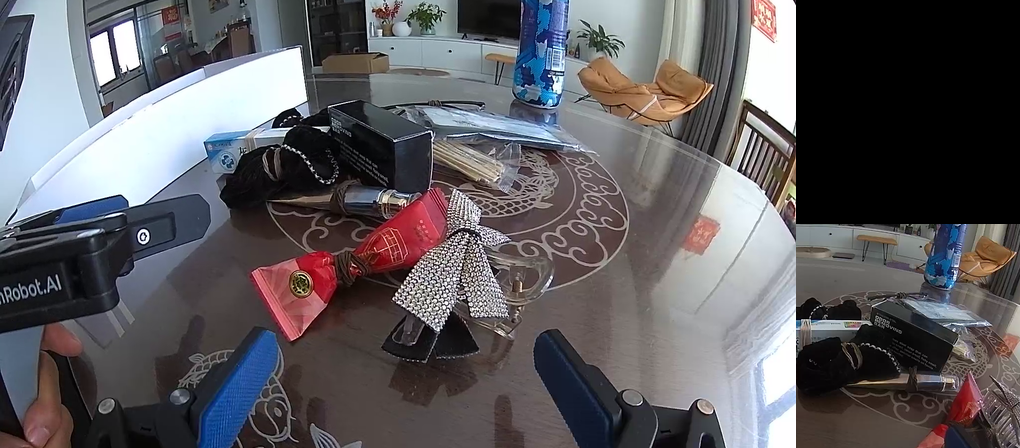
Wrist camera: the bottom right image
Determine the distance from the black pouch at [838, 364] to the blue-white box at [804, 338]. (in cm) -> 6.0 centimetres.
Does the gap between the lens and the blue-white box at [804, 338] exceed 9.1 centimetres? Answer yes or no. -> Yes.
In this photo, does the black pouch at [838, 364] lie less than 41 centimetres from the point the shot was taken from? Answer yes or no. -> Yes.
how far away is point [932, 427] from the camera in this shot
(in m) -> 0.200 metres.
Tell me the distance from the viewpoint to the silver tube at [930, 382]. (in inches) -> 8.9 inches.
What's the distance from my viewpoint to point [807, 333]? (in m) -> 0.214 metres.
